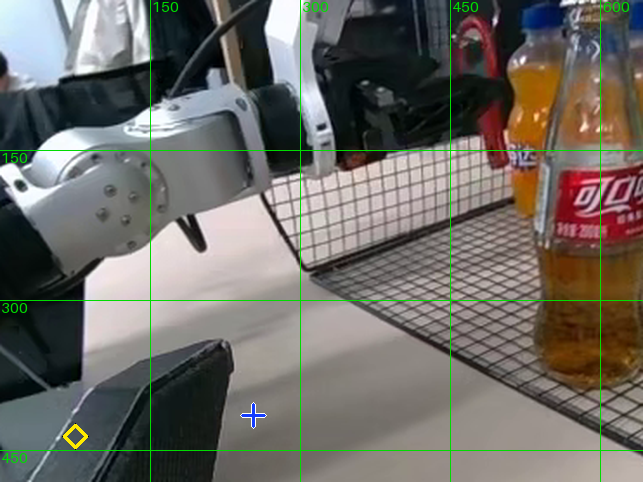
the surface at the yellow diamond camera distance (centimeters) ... 7.2
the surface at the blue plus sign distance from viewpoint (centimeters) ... 35.2
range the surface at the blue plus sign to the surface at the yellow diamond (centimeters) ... 28.9
